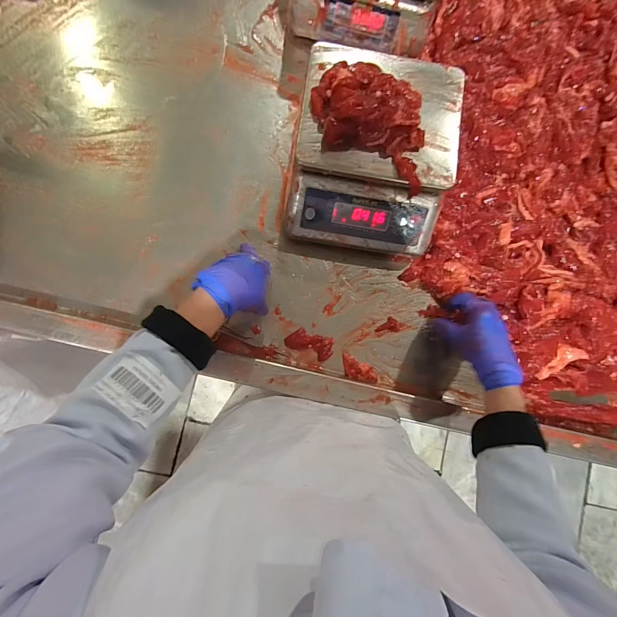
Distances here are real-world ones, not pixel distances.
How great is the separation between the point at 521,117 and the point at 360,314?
1.291 feet

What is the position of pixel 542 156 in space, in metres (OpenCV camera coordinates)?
(0.358, -0.233, 0.539)

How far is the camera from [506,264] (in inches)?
21.50

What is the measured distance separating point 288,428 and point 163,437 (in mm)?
1122

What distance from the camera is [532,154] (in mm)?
541

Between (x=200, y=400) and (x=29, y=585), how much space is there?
1223mm

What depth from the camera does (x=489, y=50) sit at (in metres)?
0.560

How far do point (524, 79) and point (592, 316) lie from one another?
0.383 m

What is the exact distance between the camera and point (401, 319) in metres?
0.565

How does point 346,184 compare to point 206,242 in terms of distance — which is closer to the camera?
point 346,184

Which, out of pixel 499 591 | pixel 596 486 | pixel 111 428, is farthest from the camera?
pixel 596 486

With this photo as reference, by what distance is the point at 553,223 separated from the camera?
542mm

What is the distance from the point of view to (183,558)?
0.162 meters

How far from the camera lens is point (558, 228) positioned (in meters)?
0.542

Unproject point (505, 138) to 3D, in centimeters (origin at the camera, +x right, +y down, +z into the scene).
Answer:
(30.1, -25.9, 53.6)

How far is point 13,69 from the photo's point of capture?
560mm

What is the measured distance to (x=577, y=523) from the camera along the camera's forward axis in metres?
1.337

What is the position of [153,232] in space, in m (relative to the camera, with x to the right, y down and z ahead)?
(-0.246, -0.119, 0.550)

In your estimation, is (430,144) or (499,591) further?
(430,144)

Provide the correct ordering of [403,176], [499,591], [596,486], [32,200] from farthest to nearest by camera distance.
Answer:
[596,486] → [32,200] → [403,176] → [499,591]

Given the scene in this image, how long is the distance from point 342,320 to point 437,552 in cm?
39.0

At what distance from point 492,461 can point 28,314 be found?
63.1 centimetres

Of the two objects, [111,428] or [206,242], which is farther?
[206,242]
